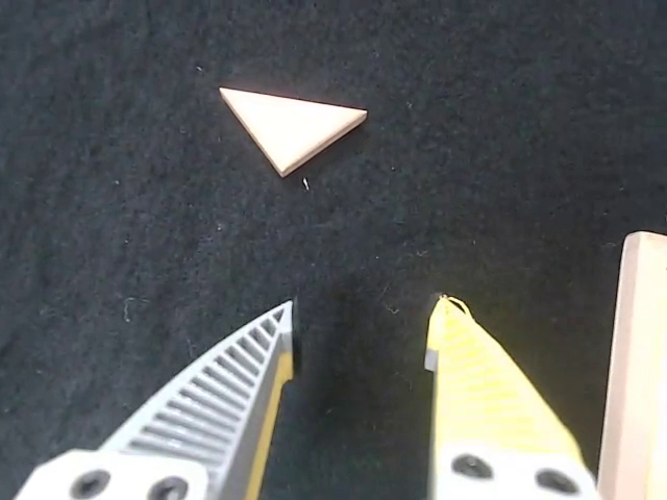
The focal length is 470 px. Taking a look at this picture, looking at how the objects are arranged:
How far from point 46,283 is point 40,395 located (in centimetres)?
3.5

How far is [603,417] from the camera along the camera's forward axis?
0.496 feet

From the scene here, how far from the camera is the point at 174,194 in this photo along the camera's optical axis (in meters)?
0.16

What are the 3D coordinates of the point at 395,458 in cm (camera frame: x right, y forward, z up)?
(2.3, 14.8, -6.7)

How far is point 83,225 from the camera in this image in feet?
0.52

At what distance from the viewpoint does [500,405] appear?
0.09 metres

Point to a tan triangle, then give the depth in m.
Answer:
(292, 125), 0.155 m

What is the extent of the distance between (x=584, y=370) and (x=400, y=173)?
0.286 ft

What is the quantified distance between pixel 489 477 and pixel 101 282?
129 millimetres

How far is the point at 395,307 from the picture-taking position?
15.5 cm

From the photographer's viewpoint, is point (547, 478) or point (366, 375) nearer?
point (547, 478)

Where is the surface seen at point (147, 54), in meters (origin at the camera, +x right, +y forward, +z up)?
(-0.062, 0.168, 0.067)

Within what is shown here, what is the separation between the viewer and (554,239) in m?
0.16

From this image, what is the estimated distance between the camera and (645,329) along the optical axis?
0.15 meters

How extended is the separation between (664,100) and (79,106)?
0.675ft

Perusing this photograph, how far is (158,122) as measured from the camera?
0.16m

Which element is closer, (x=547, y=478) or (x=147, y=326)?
(x=547, y=478)

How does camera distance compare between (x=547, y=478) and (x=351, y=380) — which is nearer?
(x=547, y=478)
